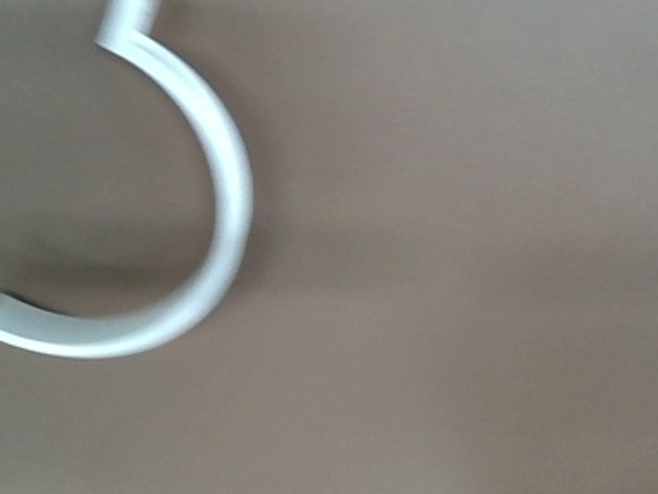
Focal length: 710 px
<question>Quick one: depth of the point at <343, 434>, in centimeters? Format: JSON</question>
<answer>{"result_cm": 39.4}</answer>
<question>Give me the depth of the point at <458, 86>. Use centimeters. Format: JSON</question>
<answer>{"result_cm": 31.9}</answer>
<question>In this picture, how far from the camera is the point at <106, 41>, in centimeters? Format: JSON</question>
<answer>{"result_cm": 30.9}</answer>
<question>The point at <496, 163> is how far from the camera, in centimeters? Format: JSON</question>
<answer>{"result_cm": 33.3}</answer>
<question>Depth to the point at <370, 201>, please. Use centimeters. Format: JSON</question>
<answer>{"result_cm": 34.0}</answer>
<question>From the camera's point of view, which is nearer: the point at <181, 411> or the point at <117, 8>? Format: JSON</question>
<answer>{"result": "point at <117, 8>"}</answer>
